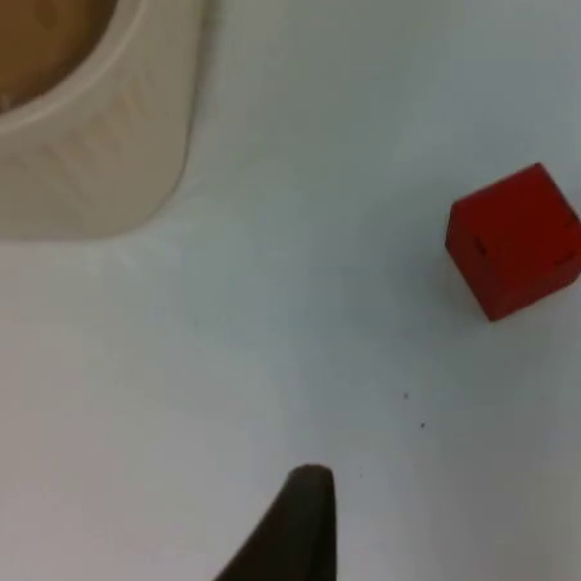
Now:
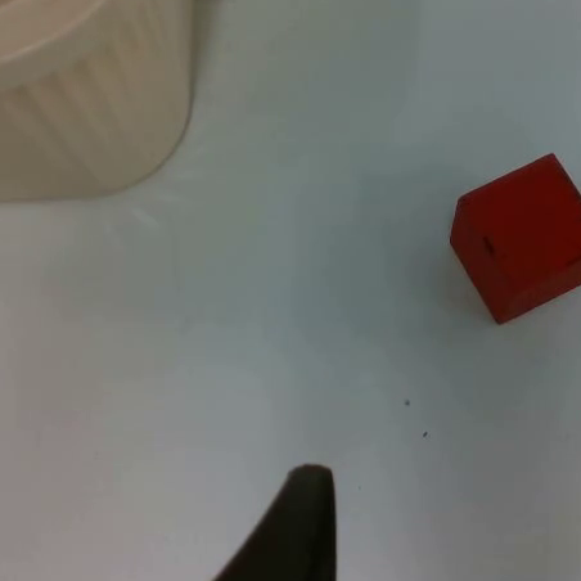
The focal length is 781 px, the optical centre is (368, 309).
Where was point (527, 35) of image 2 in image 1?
[516, 51]
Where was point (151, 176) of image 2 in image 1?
[161, 188]
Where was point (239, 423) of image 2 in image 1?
[247, 419]
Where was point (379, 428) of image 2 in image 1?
[380, 422]
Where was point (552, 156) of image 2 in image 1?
[538, 164]
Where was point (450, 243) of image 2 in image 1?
[446, 248]
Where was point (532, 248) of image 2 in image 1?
[521, 249]
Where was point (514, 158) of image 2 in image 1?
[505, 167]
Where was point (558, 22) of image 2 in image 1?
[545, 38]
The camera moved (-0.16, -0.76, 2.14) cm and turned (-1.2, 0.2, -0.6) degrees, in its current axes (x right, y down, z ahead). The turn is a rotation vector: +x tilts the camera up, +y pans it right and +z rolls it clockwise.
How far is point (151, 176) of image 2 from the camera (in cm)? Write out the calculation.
Match in image 1: (161, 188)
Lens distortion: small
Without the rotation = (161, 188) rotated by (1.2, -0.2, 0.6) degrees = (159, 169)
Shift in x = 159 − 151 = 8 px, too small to triangulate
Depth ≈ 40.6 cm
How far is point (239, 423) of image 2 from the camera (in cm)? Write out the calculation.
Match in image 1: (247, 419)
Lens distortion: small
Without the rotation = (247, 419) rotated by (1.2, -0.2, 0.6) degrees = (243, 401)
Shift in y = 401 − 423 = -22 px
Pixels from centre = 401 − 309 = 92 px
Depth = (focal length × move down − pixels from centre × move ahead) / shift = (781 × (-0.76) − 92 × 2.14) / (-22) = (-593.56 − 196.88) / (-22) = -790.44 / (-22) = 35.9 cm
